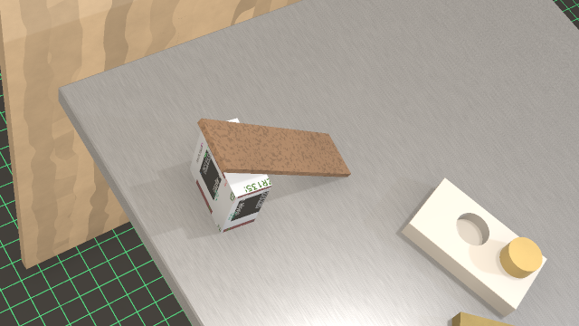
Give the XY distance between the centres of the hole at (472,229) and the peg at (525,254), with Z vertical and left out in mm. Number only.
59
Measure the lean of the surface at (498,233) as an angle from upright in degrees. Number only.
90
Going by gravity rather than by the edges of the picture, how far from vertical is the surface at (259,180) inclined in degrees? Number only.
90
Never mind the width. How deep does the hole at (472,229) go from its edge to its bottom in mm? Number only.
17
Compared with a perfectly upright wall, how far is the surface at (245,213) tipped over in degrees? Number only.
0
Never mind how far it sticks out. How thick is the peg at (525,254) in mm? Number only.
40
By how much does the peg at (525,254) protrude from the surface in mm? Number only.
21
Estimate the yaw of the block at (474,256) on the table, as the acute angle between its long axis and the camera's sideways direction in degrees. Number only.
38
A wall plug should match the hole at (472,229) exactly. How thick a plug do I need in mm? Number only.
40
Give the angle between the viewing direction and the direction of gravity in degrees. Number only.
33
